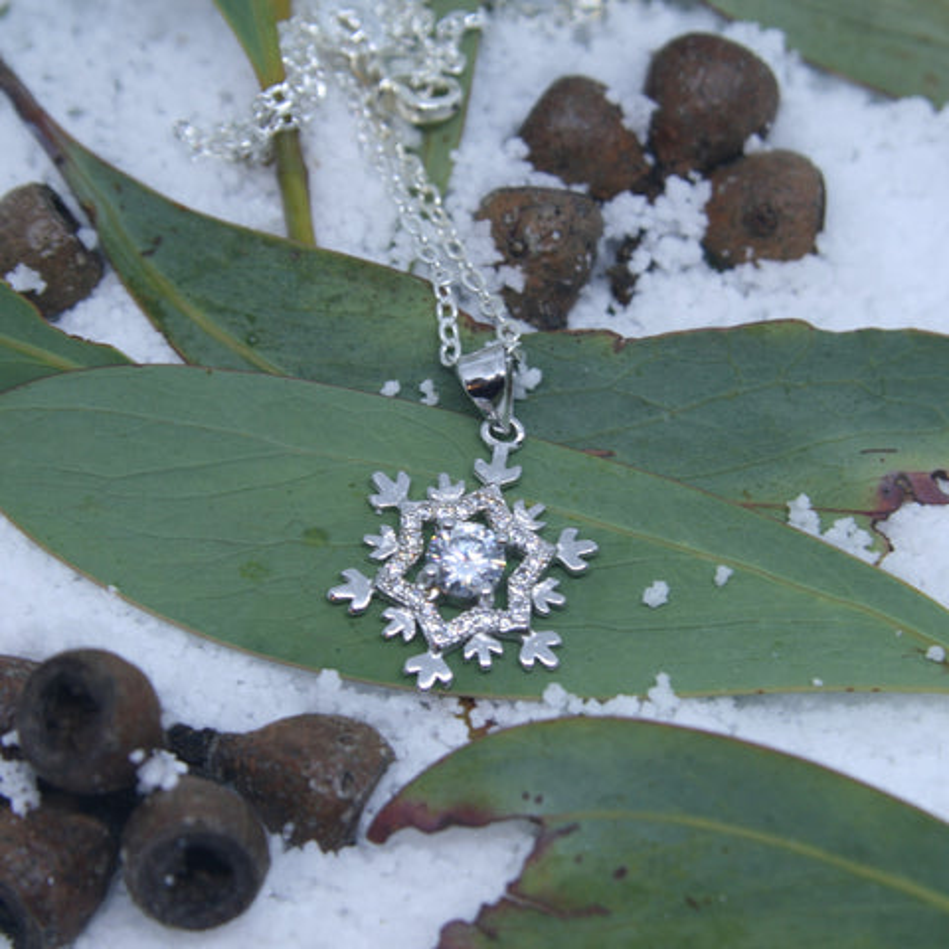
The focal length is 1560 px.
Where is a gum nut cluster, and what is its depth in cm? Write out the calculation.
Position in the image: (617, 165)
Opposite edges: (495, 236), (776, 113)
Size in the image = sqrt((776 - 495)^2 + (236 - 113)^2) = 307 px
Physical size: about 2.3 cm
Depth = focal length * physical size / size in the image = 1560 * 2.3 / 307 = 11.7 cm
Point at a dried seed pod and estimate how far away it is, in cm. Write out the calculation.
Position in the image: (295, 772)
Opposite edges: (172, 748), (372, 787)
Size in the image = sqrt((372 - 172)^2 + (787 - 748)^2) = 204 px
Physical size: about 1.2 cm
Depth = focal length * physical size / size in the image = 1560 * 1.2 / 204 = 9.2 cm
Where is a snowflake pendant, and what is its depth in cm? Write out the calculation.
Position in the image: (463, 572)
Opposite edges: (345, 570), (586, 568)
Size in the image = sqrt((586 - 345)^2 + (570 - 568)^2) = 241 px
Physical size: about 1.6 cm
Depth = focal length * physical size / size in the image = 1560 * 1.6 / 241 = 10.4 cm
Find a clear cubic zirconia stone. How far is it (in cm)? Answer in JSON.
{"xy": [467, 560], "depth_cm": 10.4}
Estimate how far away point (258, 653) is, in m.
0.098
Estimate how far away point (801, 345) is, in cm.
10.7
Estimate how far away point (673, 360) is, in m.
0.107
